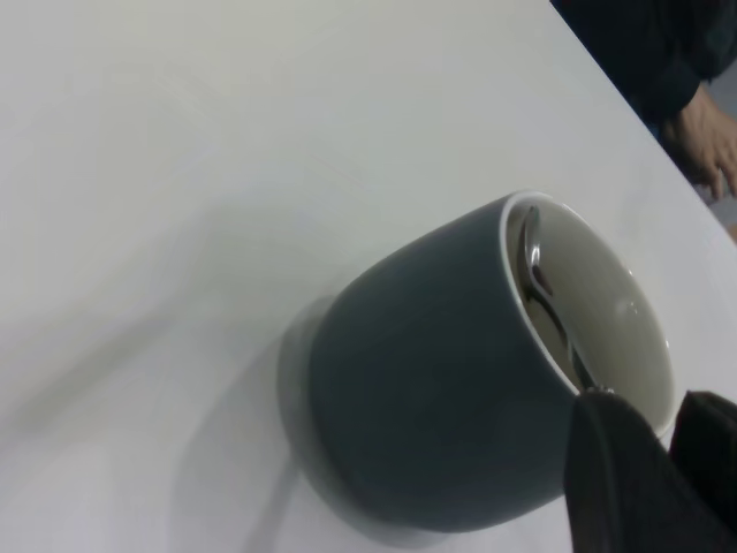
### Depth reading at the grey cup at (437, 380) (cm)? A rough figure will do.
19 cm.

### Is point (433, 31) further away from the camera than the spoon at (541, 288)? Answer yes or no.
Yes.

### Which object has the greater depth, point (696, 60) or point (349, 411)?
Point (696, 60).

